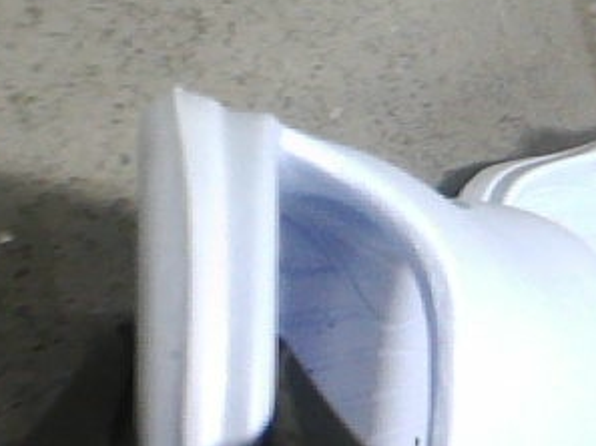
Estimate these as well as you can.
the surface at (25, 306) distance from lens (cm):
20.9
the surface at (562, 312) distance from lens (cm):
17.0
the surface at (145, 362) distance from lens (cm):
10.4
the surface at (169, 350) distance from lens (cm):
10.2
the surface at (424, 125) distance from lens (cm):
37.2
